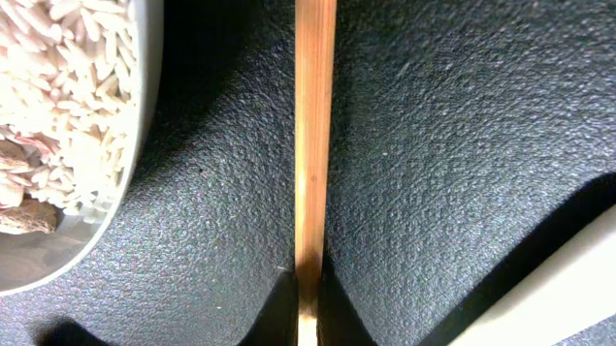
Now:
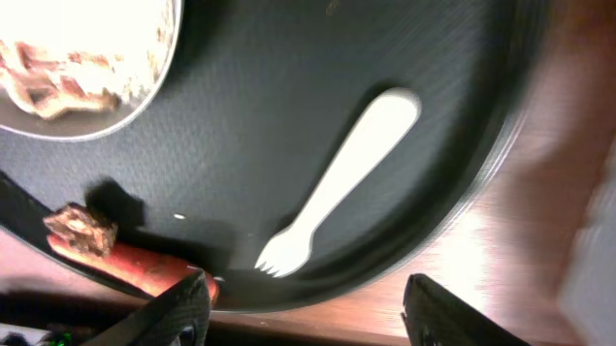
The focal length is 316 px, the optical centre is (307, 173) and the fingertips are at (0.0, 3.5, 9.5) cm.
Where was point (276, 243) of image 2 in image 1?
out of view
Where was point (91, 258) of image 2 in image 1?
out of view
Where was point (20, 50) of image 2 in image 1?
out of view
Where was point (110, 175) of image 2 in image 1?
[67, 316]
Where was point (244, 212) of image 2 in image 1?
out of view
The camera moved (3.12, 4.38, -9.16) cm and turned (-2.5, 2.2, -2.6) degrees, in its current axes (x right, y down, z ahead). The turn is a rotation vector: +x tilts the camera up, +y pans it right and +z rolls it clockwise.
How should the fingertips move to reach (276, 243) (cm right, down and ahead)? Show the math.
Same point in image 1: out of view, so can't triangulate
Estimated depth ≈ 22.2 cm
Right of the camera = (x − centre x) × depth / focal length = (276 − 307) × 22.2 / 316 = -2.2 cm
Down from the camera = (y − centre y) × depth / focal length = (243 − 173) × 22.2 / 316 = 4.9 cm
Offset = (right, down, depth) − fingertips = (-2.2, 4.9, 22.2) − (0.0, 3.5, 9.5) = (-2.2, 1.4, 12.7) cm
Is that point where the fingertips would close? no
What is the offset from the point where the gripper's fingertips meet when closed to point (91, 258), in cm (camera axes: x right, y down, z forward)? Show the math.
Same point in image 1: out of view, so can't triangulate
Estimated depth ≈ 23.0 cm
Right of the camera ≈ -15.9 cm
Down from the camera ≈ 6.3 cm
Offset = (right, down, depth) − fingertips = (-15.9, 6.3, 23.0) − (0.0, 3.5, 9.5) = (-15.9, 2.8, 13.5) cm
Is that point where the fingertips would close? no
